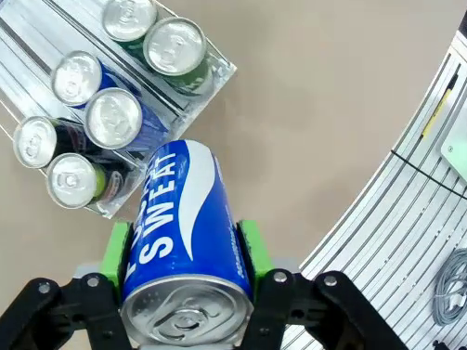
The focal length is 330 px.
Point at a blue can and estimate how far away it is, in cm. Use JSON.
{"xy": [187, 291], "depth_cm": 9.9}
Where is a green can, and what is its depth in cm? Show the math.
Location: (176, 45)
Opposite edges: (147, 62), (207, 52)
Size in the image = sqrt((207 - 147)**2 + (62 - 52)**2) = 61 px
True size ~ 5.0 cm
Distance from the camera = focal length * true size / size in the image = 330 * 5.0 / 61 = 27.0 cm
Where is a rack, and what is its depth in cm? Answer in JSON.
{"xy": [46, 19], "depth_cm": 44.8}
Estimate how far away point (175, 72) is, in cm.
27.1
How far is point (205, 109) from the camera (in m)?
0.407
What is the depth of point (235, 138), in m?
0.400
